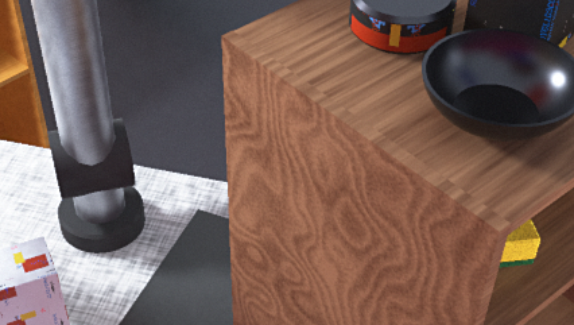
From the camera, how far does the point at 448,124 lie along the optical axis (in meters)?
0.670

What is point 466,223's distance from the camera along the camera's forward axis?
611 millimetres

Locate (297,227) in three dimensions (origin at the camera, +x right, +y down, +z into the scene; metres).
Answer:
(0.009, 0.057, 0.794)

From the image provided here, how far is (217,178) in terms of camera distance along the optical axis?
7.441ft

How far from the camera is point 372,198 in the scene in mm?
685

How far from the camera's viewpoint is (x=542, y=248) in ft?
2.565

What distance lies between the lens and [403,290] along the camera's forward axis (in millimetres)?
707

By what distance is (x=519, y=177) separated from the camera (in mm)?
629

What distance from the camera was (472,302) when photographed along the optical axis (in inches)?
25.40
